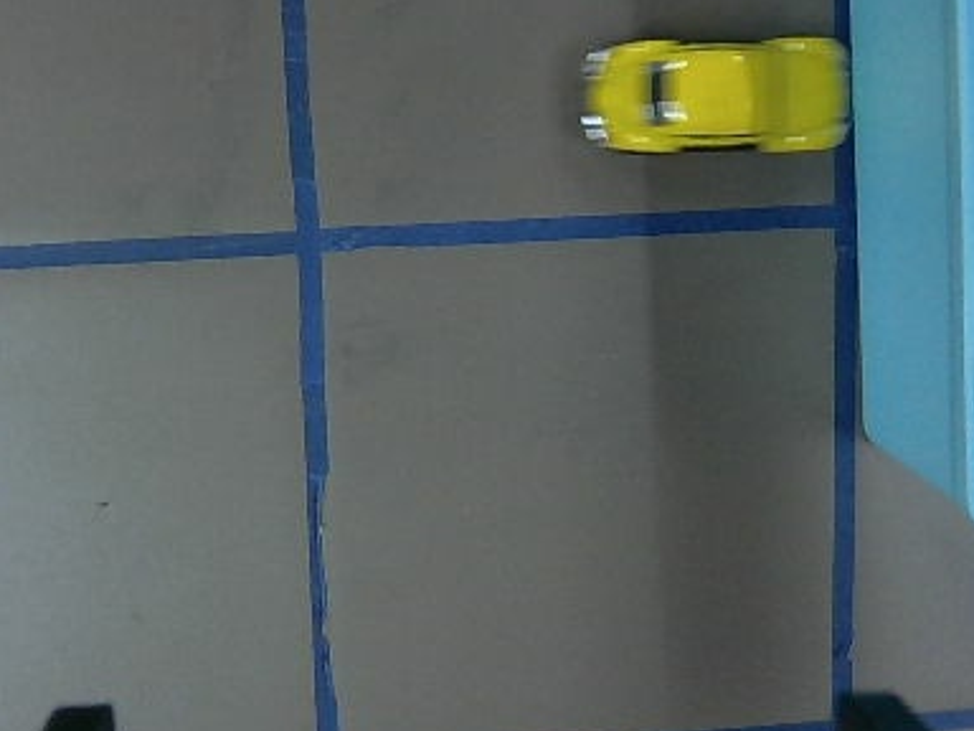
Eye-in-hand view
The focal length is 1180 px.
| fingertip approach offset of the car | 0.348 meters |
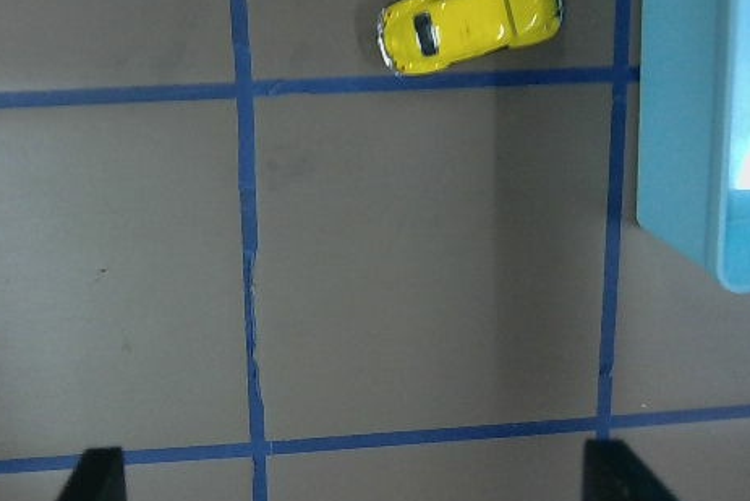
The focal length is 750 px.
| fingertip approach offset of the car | 0.297 meters |
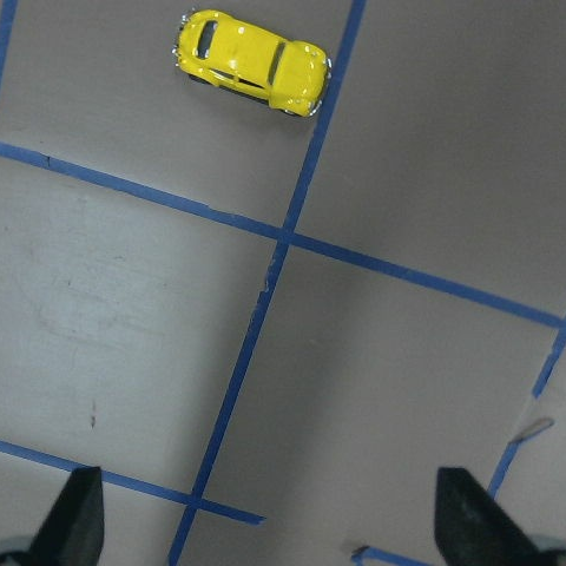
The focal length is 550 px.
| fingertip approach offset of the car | 0.236 meters |
